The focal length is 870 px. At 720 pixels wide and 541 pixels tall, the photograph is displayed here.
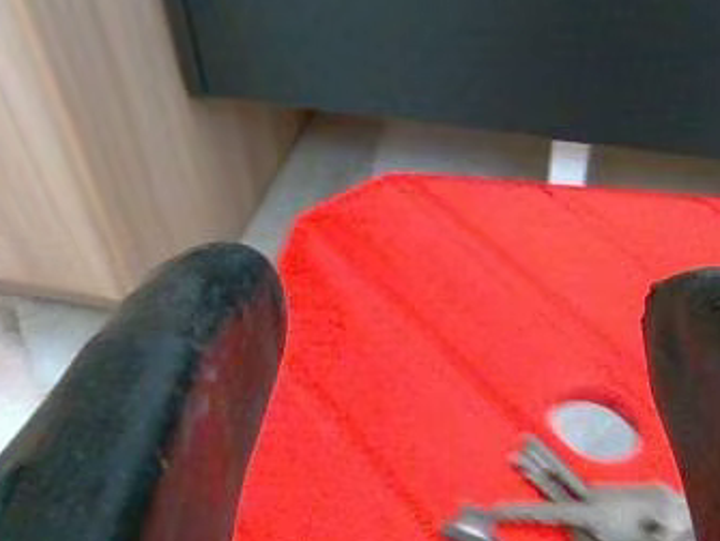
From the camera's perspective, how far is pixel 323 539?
23.8 centimetres

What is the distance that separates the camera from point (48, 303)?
2.738 ft

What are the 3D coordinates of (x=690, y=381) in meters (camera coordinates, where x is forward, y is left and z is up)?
(0.088, -0.035, -0.012)

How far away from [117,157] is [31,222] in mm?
90

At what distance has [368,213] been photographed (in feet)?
1.15

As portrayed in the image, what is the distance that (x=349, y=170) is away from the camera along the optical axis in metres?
1.09

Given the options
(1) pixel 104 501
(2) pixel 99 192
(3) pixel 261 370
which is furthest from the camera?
(2) pixel 99 192

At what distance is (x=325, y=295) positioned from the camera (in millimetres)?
316

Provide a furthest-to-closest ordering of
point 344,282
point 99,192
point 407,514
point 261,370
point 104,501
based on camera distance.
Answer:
point 99,192 → point 344,282 → point 407,514 → point 261,370 → point 104,501

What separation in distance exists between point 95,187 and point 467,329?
49.2 centimetres

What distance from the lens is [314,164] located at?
1.12 m

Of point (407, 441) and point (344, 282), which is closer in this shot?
point (407, 441)

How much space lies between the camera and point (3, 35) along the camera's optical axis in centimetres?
60.5

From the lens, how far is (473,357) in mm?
289

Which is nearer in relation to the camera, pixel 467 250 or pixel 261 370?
pixel 261 370

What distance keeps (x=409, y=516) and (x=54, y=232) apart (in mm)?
577

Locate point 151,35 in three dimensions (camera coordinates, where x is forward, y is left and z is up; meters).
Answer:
(0.760, 0.176, 0.199)

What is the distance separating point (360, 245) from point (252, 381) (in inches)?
9.88

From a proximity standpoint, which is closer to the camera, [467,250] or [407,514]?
[407,514]

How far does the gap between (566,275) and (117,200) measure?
0.52 metres

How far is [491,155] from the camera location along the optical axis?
82.7 centimetres

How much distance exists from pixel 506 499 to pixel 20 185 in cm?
57.7

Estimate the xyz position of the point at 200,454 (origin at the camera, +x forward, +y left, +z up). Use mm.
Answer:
(68, 12, -14)
